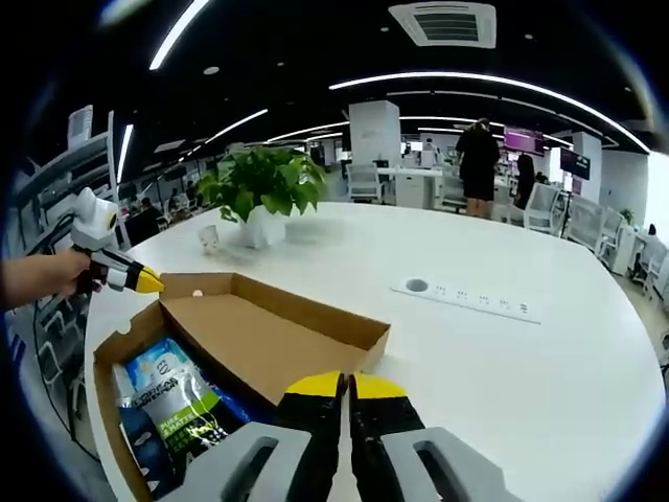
**Question:** Could you check if the spot at (453, 324) is closer to the camera than 47 centimetres? (Y/N)
**Answer:** Y.

**Question:** Could you check if the spot at (167, 164) is closer to the camera than 250 centimetres? (Y/N)
**Answer:** N.

**Question:** Could you check if the spot at (422, 197) is closer to the camera than 100 centimetres? (Y/N)
**Answer:** N.

**Question:** Could you check if the spot at (199, 361) is closer to the camera than 40 centimetres? (Y/N)
**Answer:** Y.

